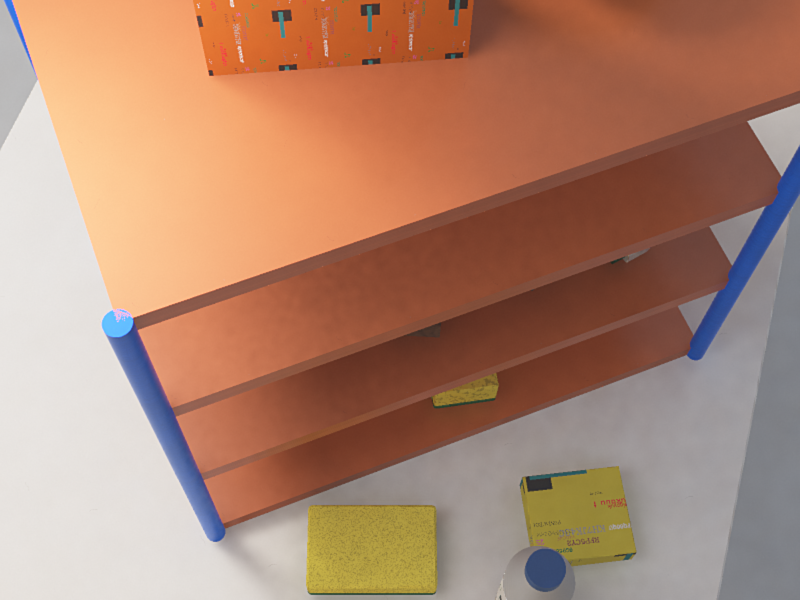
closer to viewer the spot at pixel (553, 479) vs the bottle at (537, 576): bottle at (537, 576)
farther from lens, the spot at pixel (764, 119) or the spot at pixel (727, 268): spot at pixel (764, 119)
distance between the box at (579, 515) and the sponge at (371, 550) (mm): 181
